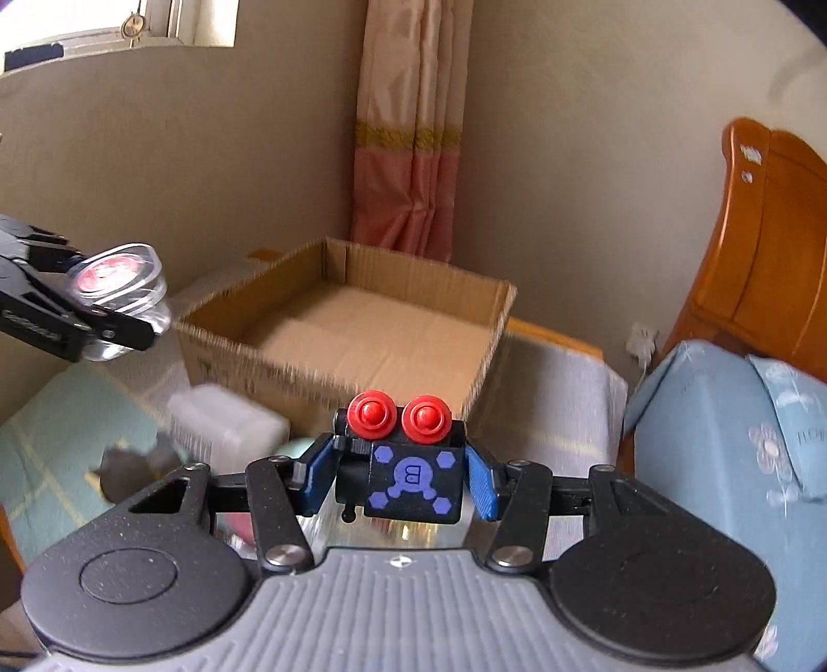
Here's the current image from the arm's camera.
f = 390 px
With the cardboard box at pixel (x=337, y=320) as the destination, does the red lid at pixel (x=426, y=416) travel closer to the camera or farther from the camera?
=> Farther
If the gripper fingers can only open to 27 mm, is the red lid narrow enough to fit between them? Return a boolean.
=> True
